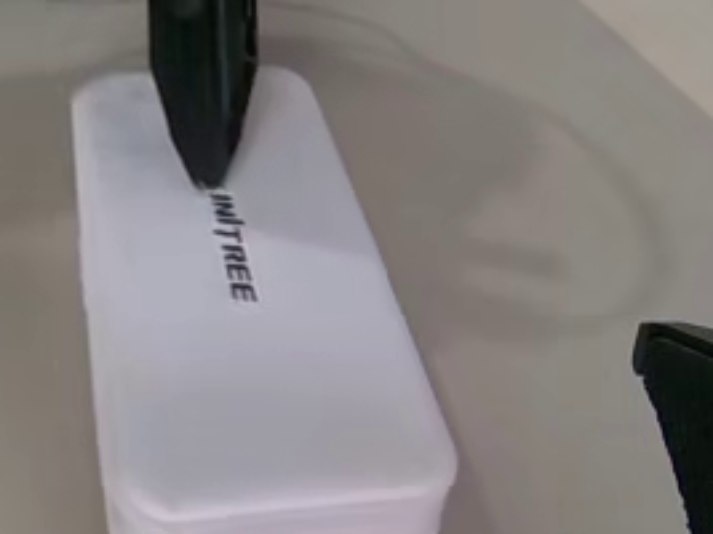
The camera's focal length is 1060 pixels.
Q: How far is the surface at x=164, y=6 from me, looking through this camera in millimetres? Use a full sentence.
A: Measured from the camera, the surface at x=164, y=6 is 321mm away.
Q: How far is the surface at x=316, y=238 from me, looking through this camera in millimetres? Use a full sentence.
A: Measured from the camera, the surface at x=316, y=238 is 316mm away.
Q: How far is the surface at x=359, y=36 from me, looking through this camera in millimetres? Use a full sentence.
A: Measured from the camera, the surface at x=359, y=36 is 464mm away.
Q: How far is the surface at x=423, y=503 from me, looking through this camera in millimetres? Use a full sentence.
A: Measured from the camera, the surface at x=423, y=503 is 255mm away.
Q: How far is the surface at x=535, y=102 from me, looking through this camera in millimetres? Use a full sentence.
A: Measured from the camera, the surface at x=535, y=102 is 441mm away.
